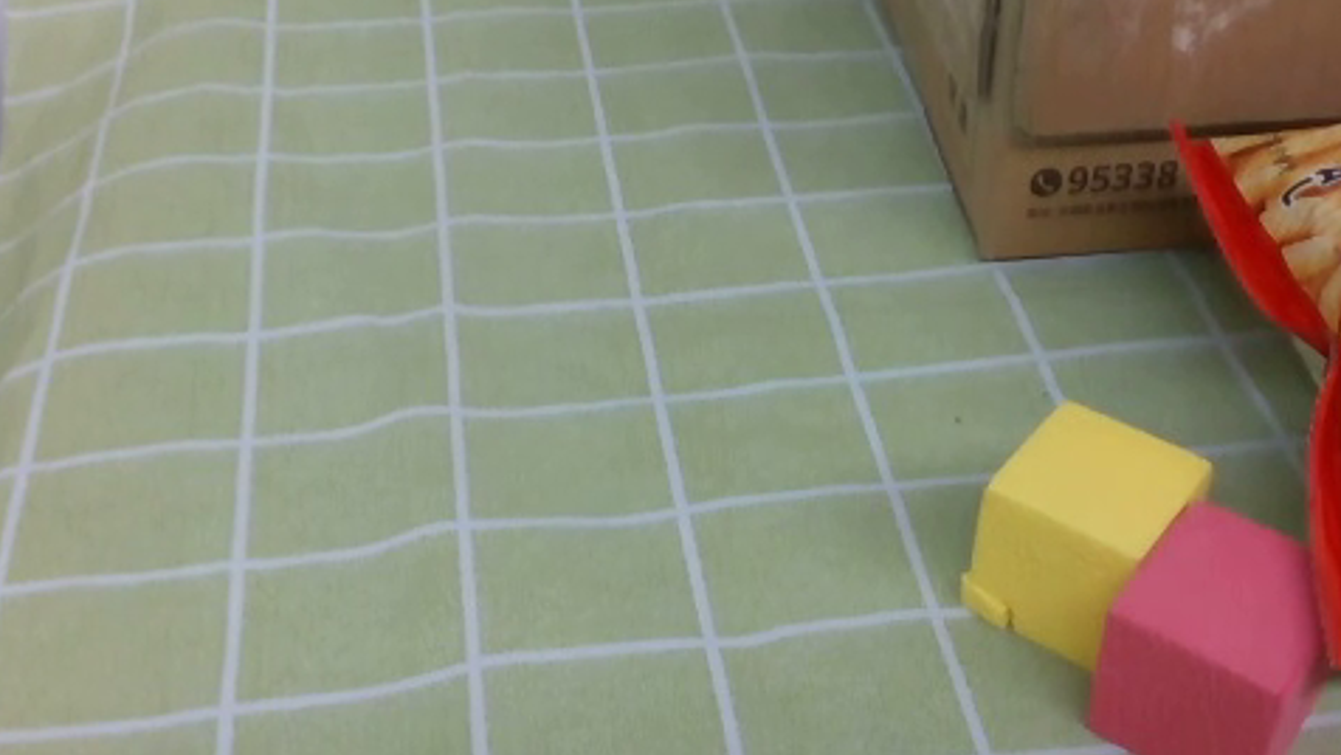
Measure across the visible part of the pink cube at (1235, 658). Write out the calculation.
Physical size ≈ 4.0 cm
Edges: (1118, 596), (1312, 699)
Apparent size = √((1312 − 1118)² + (699 − 596)²) = 220 px
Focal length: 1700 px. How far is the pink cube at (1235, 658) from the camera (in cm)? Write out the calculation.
Depth = focal length × physical size ÷ apparent size = 1700 × 4.0 ÷ 220 = 30.9 cm
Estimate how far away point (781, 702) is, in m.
0.35
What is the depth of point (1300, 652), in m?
0.32
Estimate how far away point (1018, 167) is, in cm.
44.9
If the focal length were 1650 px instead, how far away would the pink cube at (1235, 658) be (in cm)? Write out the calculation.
Depth = focal length × physical size ÷ apparent size = 1650 × 4.0 ÷ 220 = 30.0 cm
